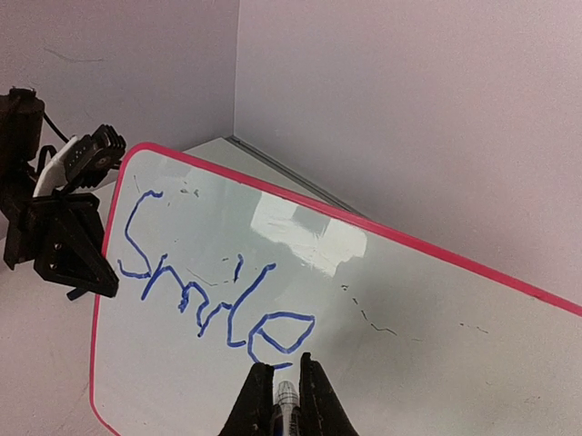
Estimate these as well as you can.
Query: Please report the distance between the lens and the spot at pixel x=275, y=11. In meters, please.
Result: Approximately 0.531 meters
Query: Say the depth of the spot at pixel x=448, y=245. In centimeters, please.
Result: Approximately 49.8 centimeters
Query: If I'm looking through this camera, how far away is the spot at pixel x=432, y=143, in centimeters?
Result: Approximately 44.5 centimeters
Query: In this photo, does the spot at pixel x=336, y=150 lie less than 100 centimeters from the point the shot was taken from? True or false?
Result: True
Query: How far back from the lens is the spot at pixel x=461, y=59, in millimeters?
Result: Approximately 349 millimeters
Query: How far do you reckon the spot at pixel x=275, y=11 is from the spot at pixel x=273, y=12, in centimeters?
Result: Approximately 0.7 centimeters
